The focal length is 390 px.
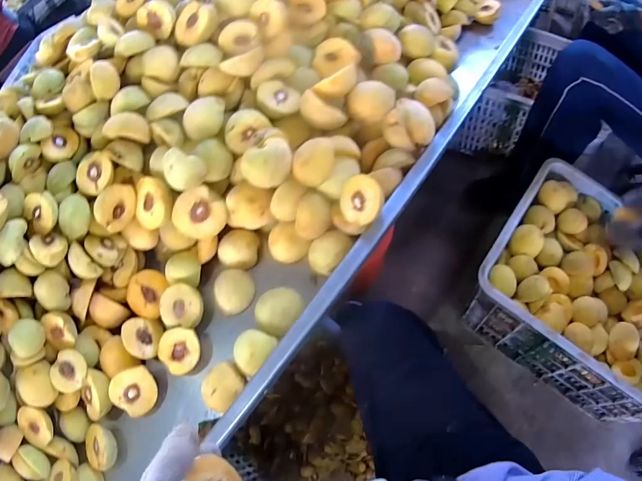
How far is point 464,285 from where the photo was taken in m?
0.89

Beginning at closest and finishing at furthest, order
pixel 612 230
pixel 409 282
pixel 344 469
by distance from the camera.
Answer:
pixel 612 230 → pixel 344 469 → pixel 409 282

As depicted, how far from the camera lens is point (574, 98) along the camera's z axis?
0.62 m

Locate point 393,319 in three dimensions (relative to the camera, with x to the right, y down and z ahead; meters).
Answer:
(0.088, 0.096, 0.465)

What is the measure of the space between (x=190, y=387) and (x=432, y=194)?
0.88 meters

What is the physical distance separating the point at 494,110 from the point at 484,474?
34.80 inches

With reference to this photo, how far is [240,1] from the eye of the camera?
53.6 centimetres

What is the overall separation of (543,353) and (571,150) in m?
0.45

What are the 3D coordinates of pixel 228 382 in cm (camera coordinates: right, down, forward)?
(-12.0, 18.2, 47.2)

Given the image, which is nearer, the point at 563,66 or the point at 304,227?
the point at 304,227

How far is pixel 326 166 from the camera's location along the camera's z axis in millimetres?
494

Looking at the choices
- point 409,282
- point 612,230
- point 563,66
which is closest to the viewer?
point 612,230

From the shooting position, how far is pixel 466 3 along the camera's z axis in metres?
0.70

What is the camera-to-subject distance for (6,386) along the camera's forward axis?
413mm

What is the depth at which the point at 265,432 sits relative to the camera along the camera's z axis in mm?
760

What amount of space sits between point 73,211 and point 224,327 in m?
0.28

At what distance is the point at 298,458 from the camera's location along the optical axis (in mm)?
715

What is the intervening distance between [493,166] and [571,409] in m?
0.69

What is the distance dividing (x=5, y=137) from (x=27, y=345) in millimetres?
312

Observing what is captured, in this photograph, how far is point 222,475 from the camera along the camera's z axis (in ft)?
0.85

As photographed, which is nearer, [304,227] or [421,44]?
[304,227]

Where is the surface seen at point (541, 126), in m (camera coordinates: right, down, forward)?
(0.482, -0.257, 0.737)
